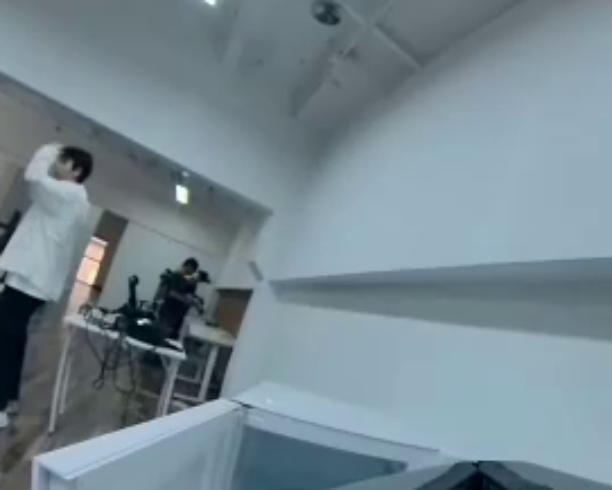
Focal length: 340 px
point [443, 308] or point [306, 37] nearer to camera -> Point [443, 308].
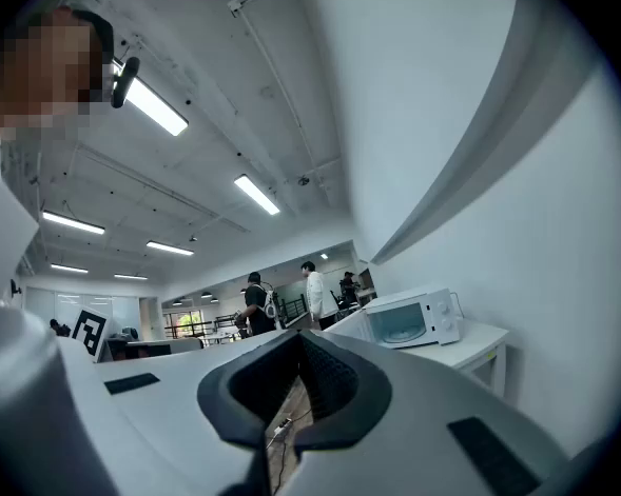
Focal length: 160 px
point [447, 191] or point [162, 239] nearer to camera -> Point [447, 191].
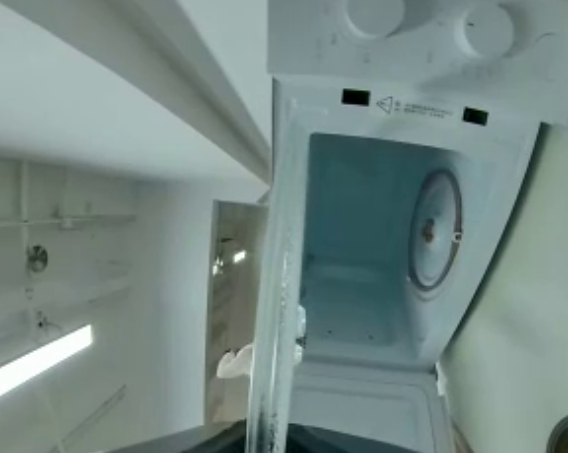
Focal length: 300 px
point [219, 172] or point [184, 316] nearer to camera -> Point [219, 172].
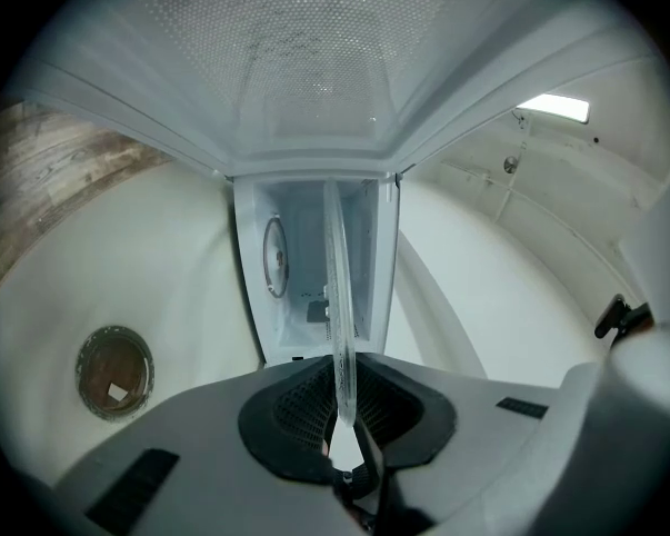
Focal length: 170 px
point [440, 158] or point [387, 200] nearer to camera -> Point [387, 200].
